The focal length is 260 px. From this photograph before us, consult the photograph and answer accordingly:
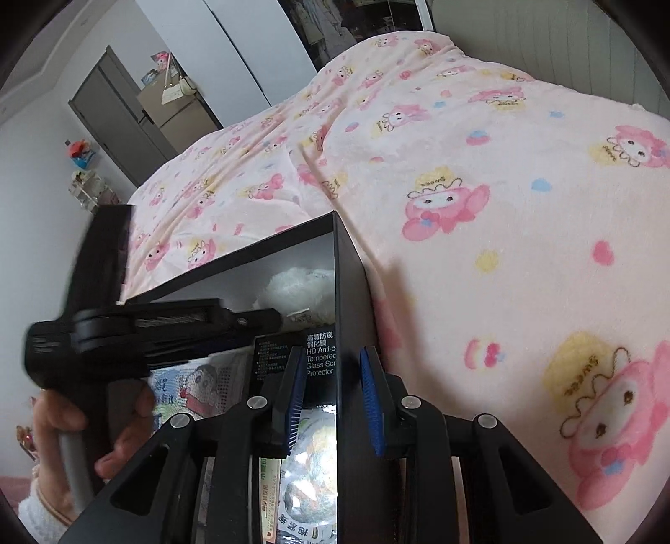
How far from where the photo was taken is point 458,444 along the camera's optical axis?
0.199 feet

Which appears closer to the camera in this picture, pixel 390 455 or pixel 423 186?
pixel 390 455

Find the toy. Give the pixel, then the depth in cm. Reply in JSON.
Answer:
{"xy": [297, 289], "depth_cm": 19.8}

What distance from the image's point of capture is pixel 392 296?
0.680 feet

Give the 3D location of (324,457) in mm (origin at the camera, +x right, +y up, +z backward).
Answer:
(-5, -108, -139)

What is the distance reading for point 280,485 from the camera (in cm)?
13.6

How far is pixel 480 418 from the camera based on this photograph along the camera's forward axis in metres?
0.066

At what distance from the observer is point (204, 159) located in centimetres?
71.1

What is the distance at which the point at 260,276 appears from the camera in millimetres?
215

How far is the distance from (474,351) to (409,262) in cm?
9.5

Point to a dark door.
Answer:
(117, 121)

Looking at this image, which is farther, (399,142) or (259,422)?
(399,142)

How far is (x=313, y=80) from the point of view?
2.353 feet

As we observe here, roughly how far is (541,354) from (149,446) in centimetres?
18.1

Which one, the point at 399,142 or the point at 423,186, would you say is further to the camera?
the point at 399,142

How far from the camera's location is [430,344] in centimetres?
16.8

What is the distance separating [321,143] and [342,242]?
0.363m

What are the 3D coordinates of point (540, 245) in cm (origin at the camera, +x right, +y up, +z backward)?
(13.8, 2.8, -12.8)

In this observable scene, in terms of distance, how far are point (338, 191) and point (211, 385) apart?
10.76 inches
